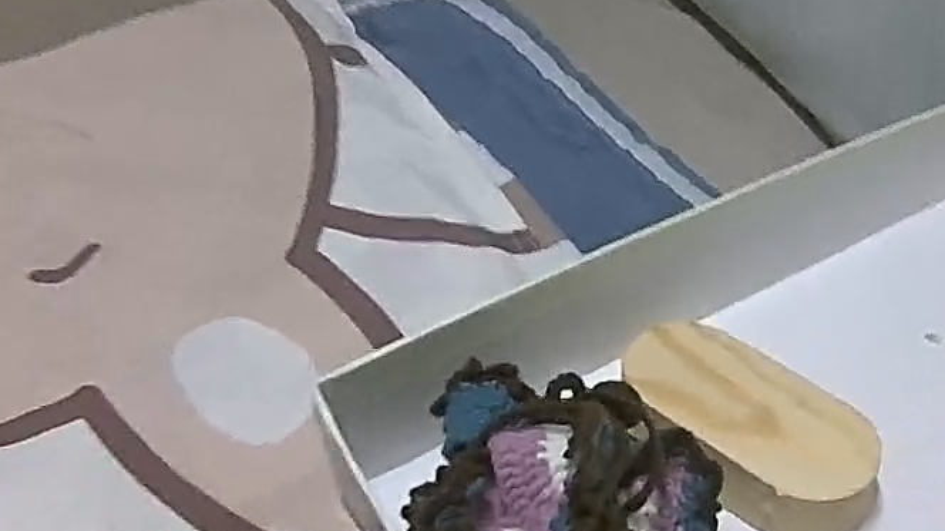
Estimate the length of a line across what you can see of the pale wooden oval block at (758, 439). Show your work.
Real span ≈ 9.3 cm
Endpoints: (625, 354), (870, 510)
Apparent span = √((870 − 625)² + (510 − 354)²) = 290 px
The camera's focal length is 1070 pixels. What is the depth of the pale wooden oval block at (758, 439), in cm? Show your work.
Depth = focal length × real span ÷ apparent span = 1070 × 9.3 ÷ 290 = 34.3 cm
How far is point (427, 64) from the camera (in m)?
0.49
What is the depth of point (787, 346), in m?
0.38
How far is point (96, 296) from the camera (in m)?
0.39
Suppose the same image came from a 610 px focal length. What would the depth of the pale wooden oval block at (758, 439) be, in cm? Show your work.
Depth = focal length × real span ÷ apparent span = 610 × 9.3 ÷ 290 = 19.6 cm
